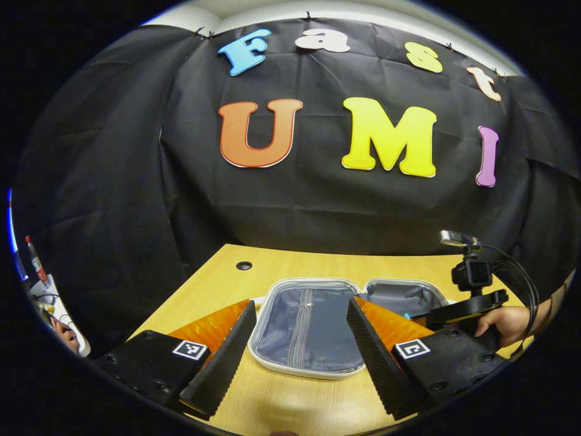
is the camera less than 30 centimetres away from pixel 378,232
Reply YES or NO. NO
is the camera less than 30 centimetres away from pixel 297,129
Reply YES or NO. NO
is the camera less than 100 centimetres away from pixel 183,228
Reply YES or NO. YES
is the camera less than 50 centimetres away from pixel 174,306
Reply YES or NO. YES
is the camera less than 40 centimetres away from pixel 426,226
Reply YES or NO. NO
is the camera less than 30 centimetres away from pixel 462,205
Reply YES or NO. NO
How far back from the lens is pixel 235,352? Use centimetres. 8.4 centimetres
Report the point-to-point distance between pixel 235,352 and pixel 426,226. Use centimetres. 70.3 centimetres
